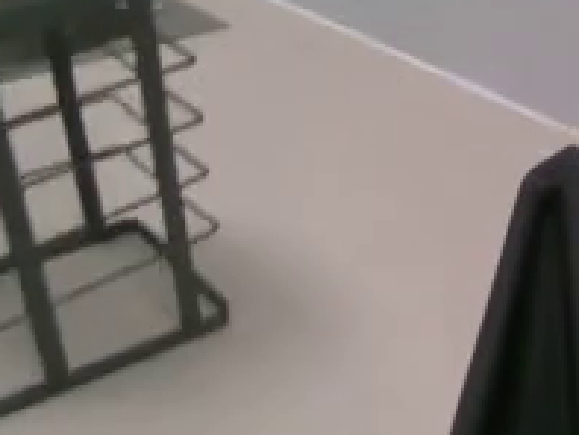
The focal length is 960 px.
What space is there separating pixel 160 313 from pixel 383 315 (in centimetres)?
11.8

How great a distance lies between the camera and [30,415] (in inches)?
19.38

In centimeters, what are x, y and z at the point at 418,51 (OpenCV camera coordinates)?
(11.9, -15.3, 88.7)

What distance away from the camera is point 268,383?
50.0cm

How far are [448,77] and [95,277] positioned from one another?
0.35m

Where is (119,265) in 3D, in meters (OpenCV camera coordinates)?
(-0.091, 0.027, 0.579)

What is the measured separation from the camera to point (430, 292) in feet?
1.82

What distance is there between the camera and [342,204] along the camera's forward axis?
0.63 meters

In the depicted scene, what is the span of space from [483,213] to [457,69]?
273mm

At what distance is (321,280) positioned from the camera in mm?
565

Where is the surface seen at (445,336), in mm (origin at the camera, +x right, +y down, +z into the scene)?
(85, 65, 523)

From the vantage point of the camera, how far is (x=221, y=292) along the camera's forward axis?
0.56 metres

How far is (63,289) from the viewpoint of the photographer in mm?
565

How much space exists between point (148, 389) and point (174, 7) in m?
0.48

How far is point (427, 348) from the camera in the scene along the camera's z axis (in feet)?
1.70

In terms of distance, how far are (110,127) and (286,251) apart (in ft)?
0.63

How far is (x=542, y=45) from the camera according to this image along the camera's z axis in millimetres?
812
